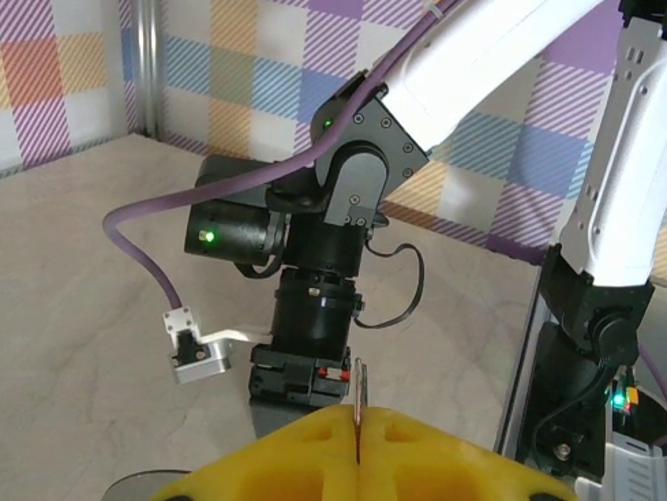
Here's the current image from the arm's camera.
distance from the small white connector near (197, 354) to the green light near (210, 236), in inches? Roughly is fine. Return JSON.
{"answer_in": 3}
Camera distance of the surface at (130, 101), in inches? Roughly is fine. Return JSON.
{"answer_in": 38}
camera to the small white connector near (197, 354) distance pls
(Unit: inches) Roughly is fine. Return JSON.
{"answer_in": 15}
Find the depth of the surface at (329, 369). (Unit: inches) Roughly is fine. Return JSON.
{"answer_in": 14}
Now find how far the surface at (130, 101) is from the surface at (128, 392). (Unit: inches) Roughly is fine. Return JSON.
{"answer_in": 26}
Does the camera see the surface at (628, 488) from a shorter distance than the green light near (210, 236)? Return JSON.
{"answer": false}
